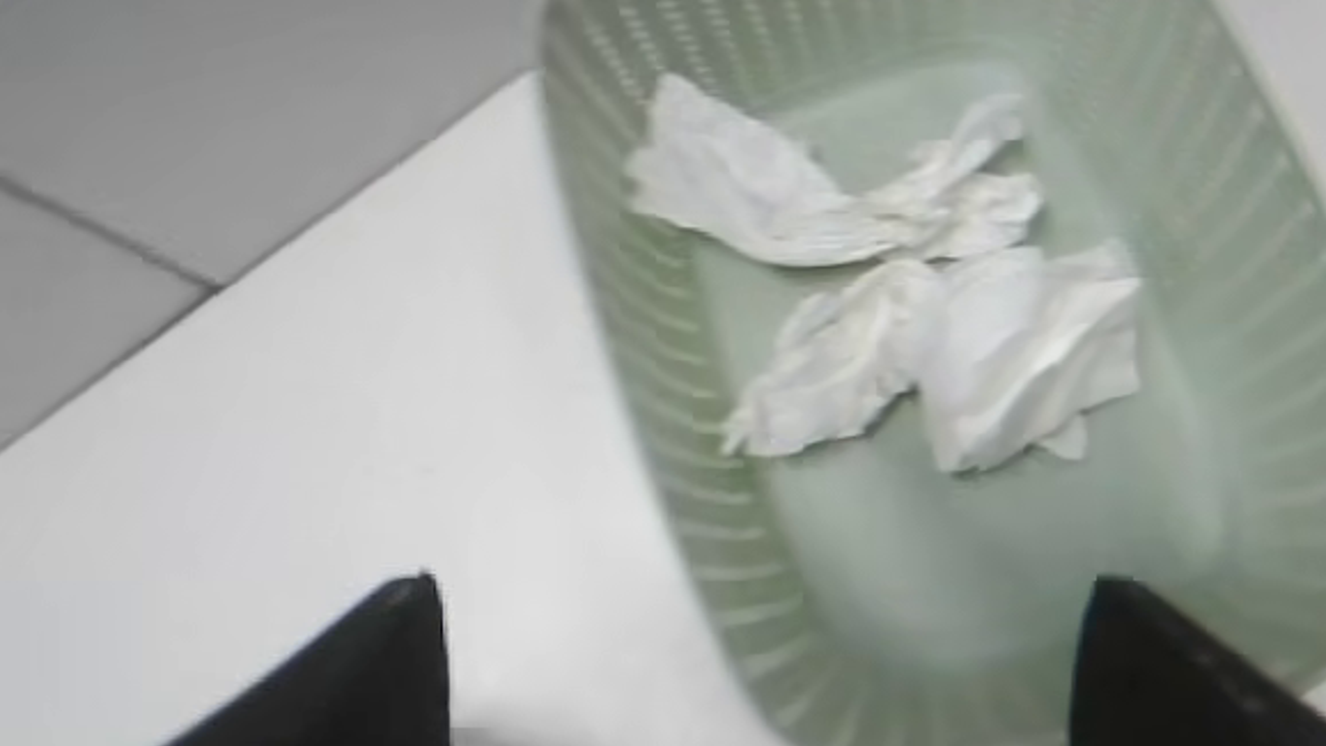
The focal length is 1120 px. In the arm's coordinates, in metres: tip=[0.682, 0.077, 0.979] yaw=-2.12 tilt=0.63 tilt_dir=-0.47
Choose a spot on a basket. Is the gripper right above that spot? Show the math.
Basket: at (1281, 421)
Spot straight below the gripper: (780, 671)
Offset right in the picture: about 0.125 m
Offset up in the picture: about 0.062 m
Picture right, in the arm's axes = (cos(yaw), sin(yaw)) = (cos(-2.12), sin(-2.12)) = (-0.522, -0.853)
Picture up, in the arm's axes = (-sin(yaw), cos(yaw)) = (0.853, -0.522)
Move = offset right * picture right + offset up * picture up = 0.125 * (-0.522, -0.853) + 0.062 * (0.853, -0.522) = (-0.012, -0.139) m
Target = tip + move = (0.682, 0.077) + (-0.012, -0.139) = (0.670, -0.062) m
Length of the move = sqrt((-0.012)^2 + (-0.139)^2) = 0.140 m
Lined up (within 0.02 m)? 0.140 >= 0.02, so no
